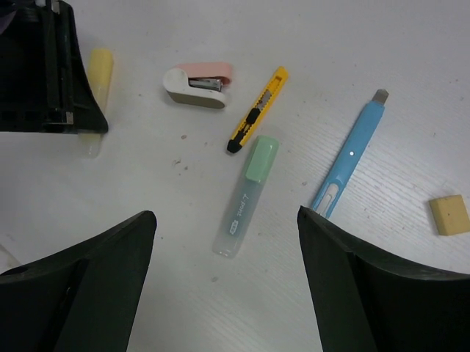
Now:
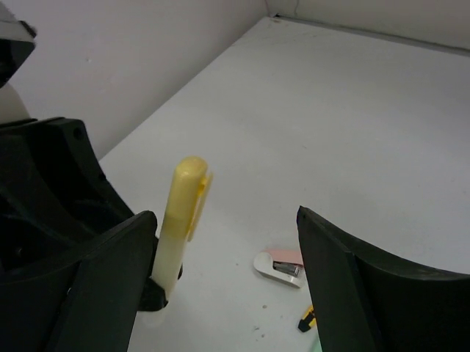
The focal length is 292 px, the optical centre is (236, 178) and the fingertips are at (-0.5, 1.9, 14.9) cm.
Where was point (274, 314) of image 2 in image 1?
[196, 143]
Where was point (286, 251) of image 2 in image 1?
[204, 65]
